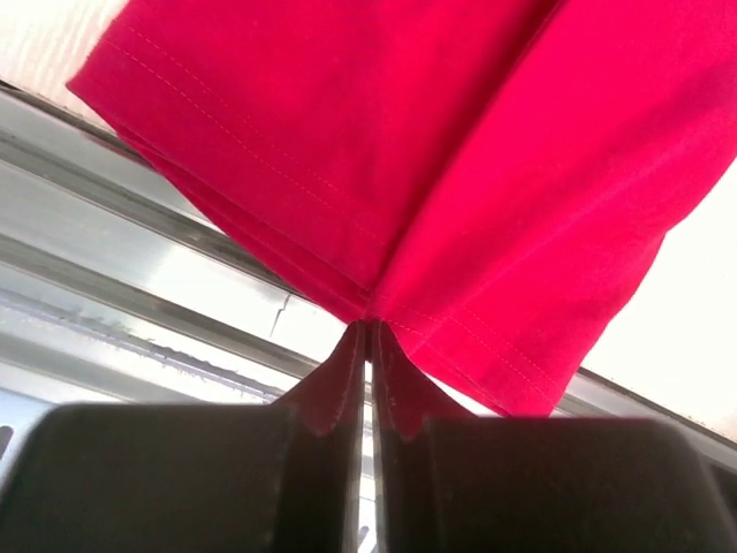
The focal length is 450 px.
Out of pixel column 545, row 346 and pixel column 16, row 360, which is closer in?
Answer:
The nearer one is pixel column 16, row 360.
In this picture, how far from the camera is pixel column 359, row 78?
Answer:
About 152 millimetres.
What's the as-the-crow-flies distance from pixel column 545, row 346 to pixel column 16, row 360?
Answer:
I'd say 196 millimetres.
